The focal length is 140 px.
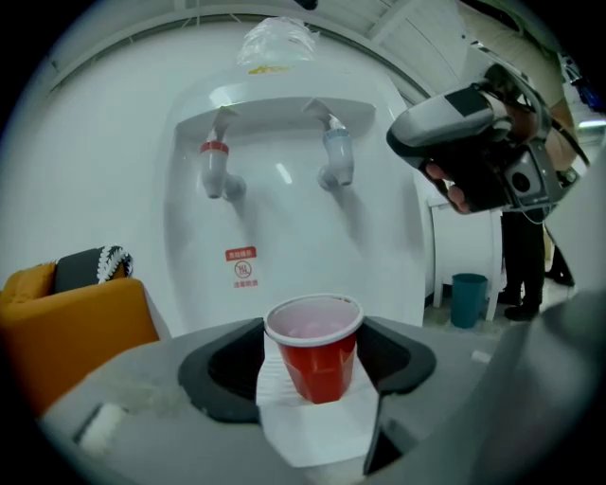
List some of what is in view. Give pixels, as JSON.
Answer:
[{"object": "white water dispenser", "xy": [283, 238]}, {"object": "red plastic cup", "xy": [313, 346]}, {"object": "white drip tray", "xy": [317, 432]}]

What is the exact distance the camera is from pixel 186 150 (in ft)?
1.217

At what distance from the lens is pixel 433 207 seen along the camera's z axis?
0.833 m
